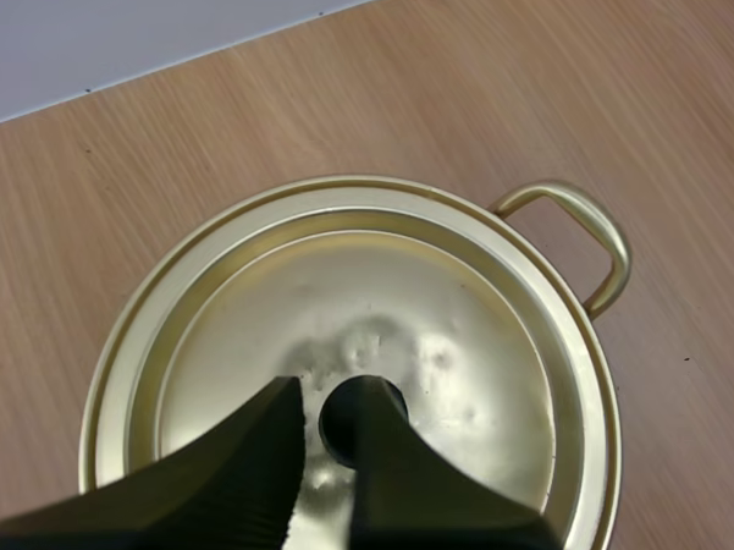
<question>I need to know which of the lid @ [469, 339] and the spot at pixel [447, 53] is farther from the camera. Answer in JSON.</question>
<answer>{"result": "spot at pixel [447, 53]"}</answer>
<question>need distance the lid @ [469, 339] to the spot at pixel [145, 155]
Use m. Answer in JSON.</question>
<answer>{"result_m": 0.196}</answer>
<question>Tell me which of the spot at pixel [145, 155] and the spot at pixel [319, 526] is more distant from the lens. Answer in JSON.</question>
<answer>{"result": "spot at pixel [145, 155]"}</answer>
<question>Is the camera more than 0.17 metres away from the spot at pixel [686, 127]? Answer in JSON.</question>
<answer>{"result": true}</answer>
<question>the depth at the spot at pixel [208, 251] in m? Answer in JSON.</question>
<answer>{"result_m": 0.163}</answer>
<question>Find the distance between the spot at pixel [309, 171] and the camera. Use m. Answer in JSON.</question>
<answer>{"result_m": 0.257}</answer>
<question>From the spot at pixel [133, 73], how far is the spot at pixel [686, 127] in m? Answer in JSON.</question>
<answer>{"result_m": 0.323}</answer>
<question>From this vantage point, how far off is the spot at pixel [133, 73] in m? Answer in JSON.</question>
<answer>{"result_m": 0.262}</answer>
